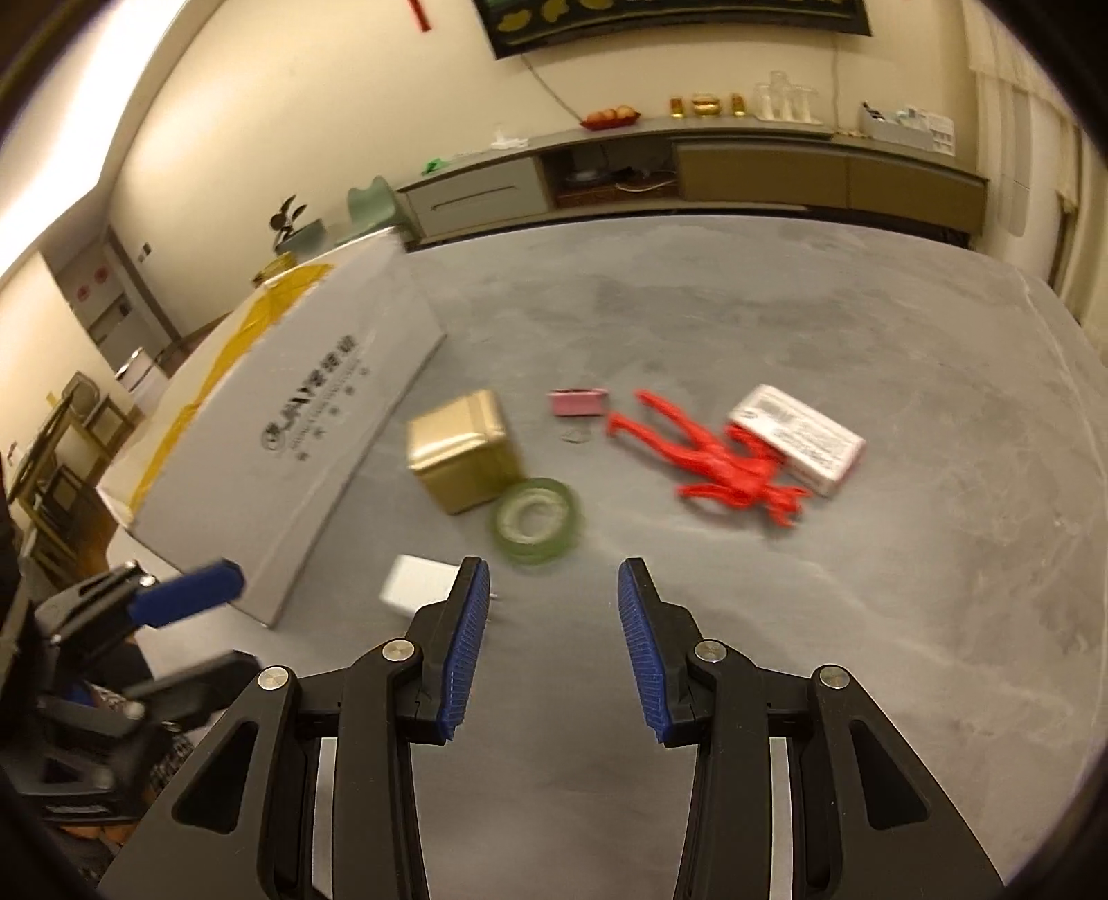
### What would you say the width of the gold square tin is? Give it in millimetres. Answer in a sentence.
I'd estimate 55 mm.

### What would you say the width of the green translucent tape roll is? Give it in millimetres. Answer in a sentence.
I'd estimate 47 mm.

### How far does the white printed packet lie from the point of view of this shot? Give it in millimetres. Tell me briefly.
Looks like 194 mm.

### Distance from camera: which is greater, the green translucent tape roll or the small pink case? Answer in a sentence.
The more distant is the small pink case.

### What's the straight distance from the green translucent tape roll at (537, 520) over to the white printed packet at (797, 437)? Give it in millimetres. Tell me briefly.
~145 mm

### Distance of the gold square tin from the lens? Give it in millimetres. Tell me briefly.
213 mm, roughly.

